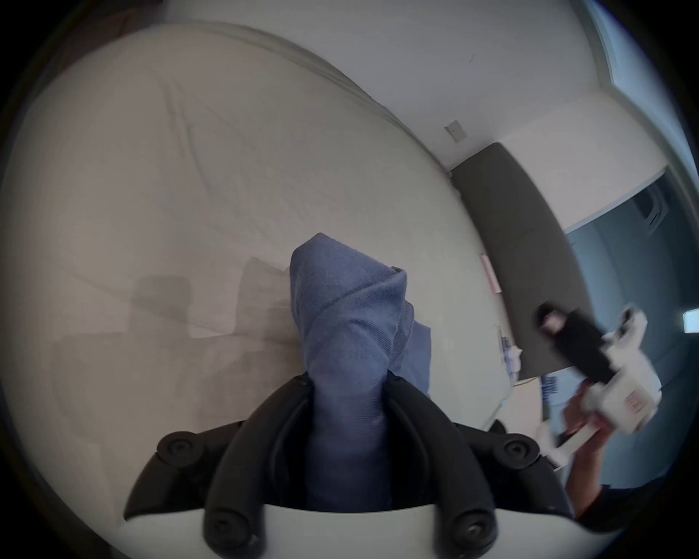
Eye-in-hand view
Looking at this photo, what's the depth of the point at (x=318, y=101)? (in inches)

15.1 in

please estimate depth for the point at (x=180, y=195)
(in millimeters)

132 mm

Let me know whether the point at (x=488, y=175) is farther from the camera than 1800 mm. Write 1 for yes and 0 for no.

0

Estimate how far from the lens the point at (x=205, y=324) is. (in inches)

4.9 in

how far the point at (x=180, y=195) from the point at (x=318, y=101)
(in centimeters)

45.2 cm

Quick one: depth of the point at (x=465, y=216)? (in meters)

1.007 m

